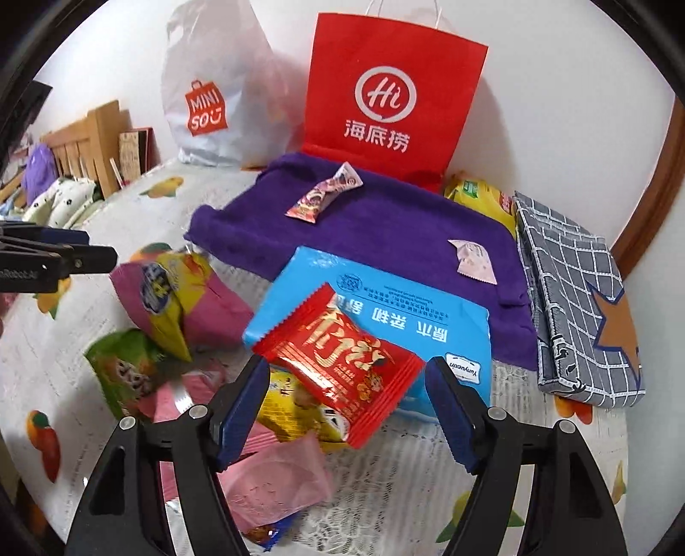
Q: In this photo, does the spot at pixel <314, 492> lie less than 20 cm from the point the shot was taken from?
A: yep
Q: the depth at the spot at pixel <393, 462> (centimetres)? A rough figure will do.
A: ~15 cm
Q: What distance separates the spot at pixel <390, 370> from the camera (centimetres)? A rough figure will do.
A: ~12 cm
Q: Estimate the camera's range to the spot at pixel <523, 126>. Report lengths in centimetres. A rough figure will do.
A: ~32 cm
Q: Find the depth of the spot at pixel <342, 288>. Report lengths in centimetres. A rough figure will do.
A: ~17 cm
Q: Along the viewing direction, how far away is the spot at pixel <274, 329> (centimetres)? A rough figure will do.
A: ~13 cm
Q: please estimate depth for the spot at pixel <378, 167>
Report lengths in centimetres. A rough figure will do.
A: ~36 cm
